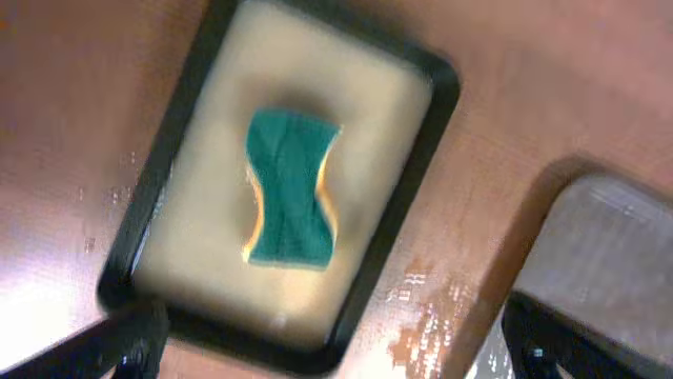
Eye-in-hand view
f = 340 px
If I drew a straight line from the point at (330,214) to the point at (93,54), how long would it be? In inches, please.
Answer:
8.8
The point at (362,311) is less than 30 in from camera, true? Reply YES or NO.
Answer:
YES
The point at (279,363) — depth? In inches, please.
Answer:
11.3
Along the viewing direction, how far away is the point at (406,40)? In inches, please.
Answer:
9.8
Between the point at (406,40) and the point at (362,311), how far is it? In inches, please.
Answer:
8.4
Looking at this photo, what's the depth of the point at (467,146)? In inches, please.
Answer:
12.0
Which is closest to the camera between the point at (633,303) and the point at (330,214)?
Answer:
point at (330,214)
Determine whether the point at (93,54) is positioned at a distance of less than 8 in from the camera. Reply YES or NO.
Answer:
NO
